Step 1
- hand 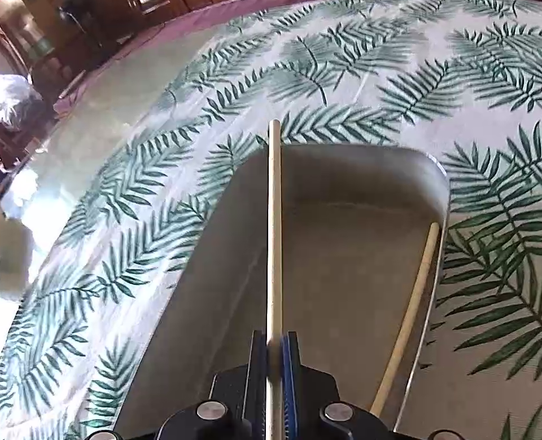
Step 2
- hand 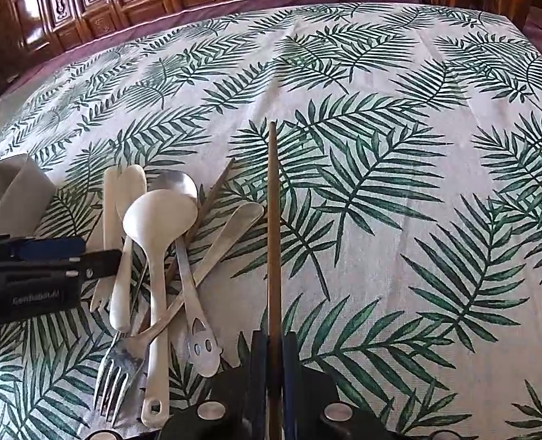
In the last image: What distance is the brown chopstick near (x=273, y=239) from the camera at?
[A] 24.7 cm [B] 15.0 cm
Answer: B
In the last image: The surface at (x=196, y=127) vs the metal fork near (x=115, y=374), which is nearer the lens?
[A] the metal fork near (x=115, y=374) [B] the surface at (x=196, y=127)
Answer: A
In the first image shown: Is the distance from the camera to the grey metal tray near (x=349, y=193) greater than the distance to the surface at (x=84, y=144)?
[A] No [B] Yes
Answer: A
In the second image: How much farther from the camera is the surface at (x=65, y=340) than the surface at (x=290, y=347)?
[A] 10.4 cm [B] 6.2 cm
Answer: A
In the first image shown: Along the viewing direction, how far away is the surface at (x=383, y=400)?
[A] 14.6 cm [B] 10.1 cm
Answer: A
